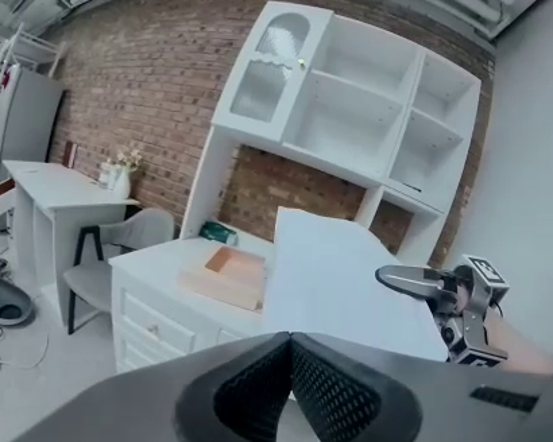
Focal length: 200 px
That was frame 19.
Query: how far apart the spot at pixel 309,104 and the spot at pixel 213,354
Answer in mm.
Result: 1080 millimetres
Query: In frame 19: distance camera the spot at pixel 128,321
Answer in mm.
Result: 533 millimetres
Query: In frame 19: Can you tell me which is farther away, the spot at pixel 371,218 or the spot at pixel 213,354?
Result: the spot at pixel 371,218
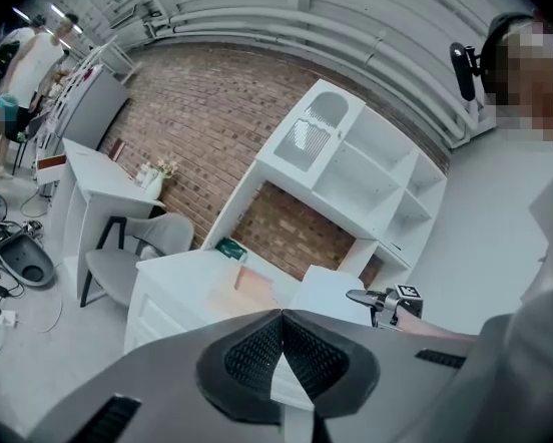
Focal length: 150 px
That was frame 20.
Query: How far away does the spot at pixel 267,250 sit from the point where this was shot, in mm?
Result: 981 millimetres
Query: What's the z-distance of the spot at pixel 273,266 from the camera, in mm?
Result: 899 millimetres
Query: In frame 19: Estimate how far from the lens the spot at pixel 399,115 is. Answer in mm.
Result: 674 millimetres
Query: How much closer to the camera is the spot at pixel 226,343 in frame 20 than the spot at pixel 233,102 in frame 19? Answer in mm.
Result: 700 millimetres
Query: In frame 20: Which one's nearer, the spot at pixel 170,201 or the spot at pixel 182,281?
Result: the spot at pixel 182,281
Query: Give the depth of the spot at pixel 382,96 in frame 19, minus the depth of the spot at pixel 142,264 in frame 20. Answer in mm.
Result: 310 millimetres
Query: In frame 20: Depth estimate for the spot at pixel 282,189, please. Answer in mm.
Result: 999 millimetres
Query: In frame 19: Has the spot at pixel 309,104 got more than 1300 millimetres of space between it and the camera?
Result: nope
